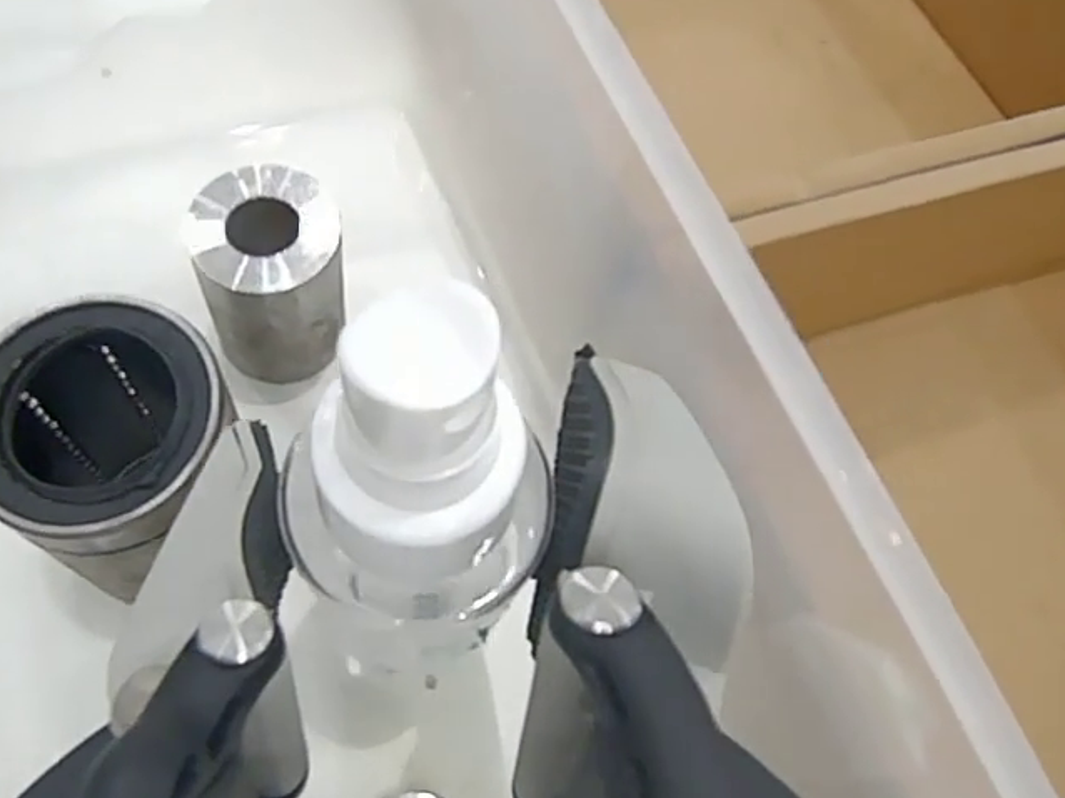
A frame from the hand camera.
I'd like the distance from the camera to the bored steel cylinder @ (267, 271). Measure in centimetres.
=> approximately 19 centimetres
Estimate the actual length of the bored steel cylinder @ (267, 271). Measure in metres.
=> approximately 0.06 metres
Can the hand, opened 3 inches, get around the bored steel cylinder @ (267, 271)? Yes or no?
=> yes
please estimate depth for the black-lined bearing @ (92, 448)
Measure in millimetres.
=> approximately 192 millimetres
